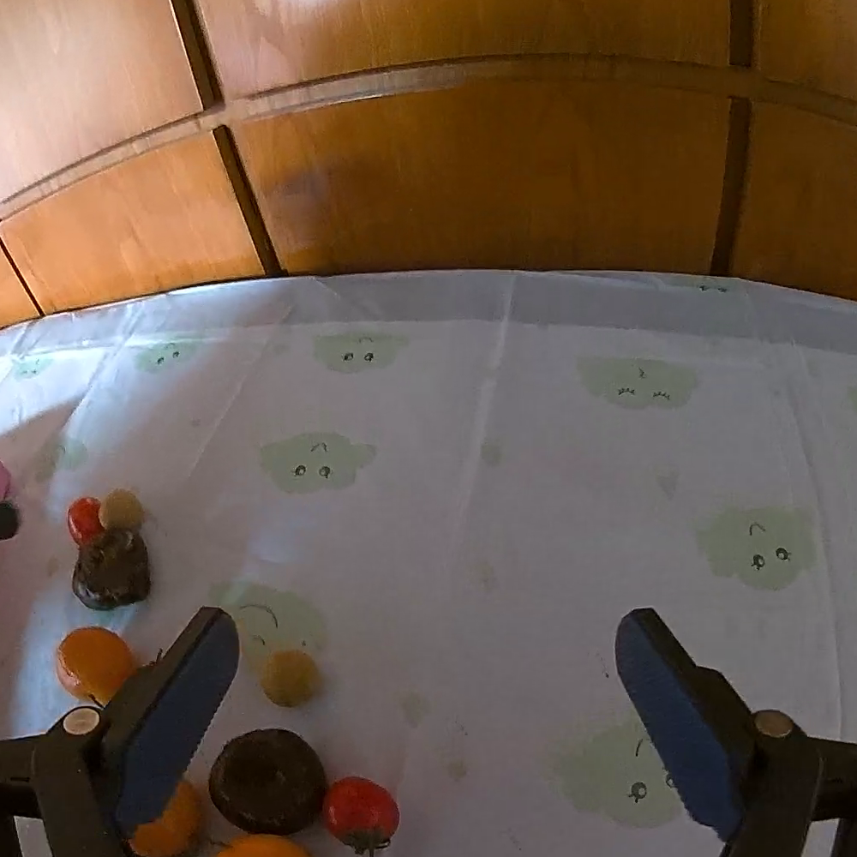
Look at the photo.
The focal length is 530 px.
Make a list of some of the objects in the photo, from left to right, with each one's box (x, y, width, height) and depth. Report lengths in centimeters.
1. orange fruit: [56, 626, 82, 79]; 18.7 cm
2. red tomato: [67, 496, 37, 49]; 25.7 cm
3. dark brown round fruit: [72, 529, 79, 81]; 22.8 cm
4. dark brown round fruit: [209, 728, 118, 108]; 15.9 cm

